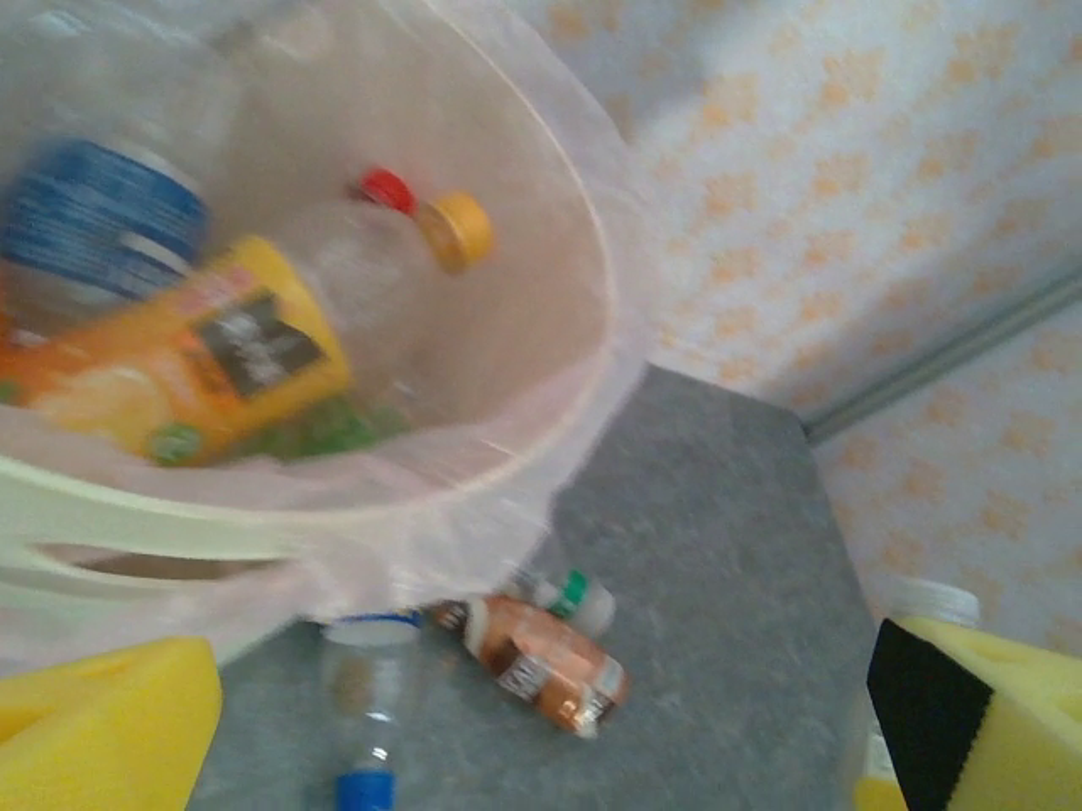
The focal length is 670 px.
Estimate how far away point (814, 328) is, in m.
0.767
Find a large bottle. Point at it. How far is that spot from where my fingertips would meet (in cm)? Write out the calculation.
Where the fingertips would meet: pixel (541, 653), depth ≈ 9.4 cm
Large bottle: pixel (301, 316), depth ≈ 21.6 cm
Forward = object depth - fingertip depth = 21.6 - 9.4 = 12.2 cm
Right of the fingertips ≈ -7.7 cm
Down from the fingertips ≈ -6.4 cm
Distance = sqrt(forward^2 + right^2 + down^2) = sqrt(12.2^2 + (-7.7)^2 + (-6.4)^2) = 15.8 cm
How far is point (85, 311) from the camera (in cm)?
23.1
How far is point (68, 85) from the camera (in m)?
0.214
